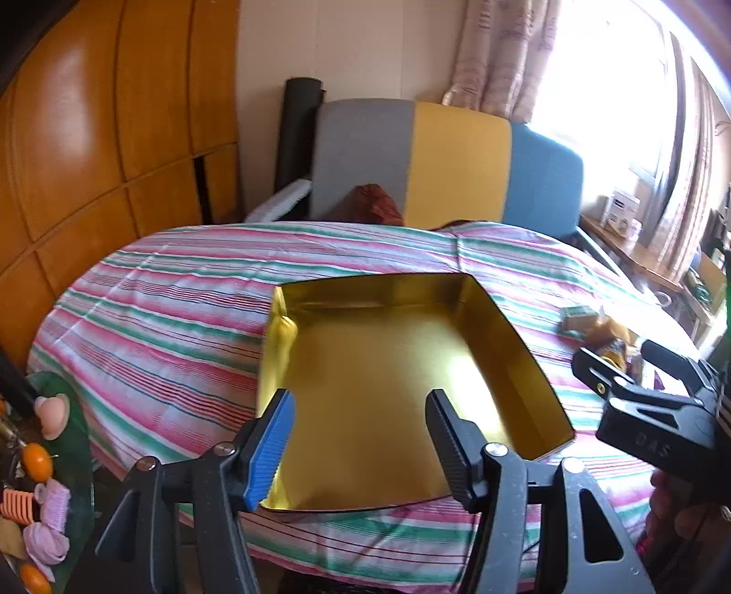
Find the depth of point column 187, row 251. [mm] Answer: 537 millimeters.
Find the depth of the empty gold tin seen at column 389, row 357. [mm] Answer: 333 millimeters.
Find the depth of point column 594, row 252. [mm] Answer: 769 millimeters.
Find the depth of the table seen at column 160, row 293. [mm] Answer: 419 millimeters.
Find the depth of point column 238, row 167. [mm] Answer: 1222 millimeters.
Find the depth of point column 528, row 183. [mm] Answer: 849 millimeters.
